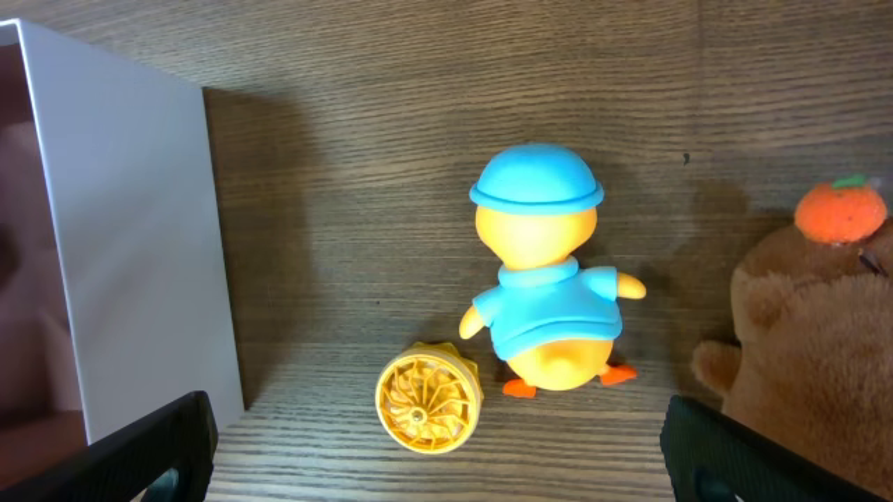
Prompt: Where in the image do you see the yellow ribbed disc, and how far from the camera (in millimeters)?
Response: (427, 399), 213 millimeters

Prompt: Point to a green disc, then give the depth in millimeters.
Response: Can't see any green disc

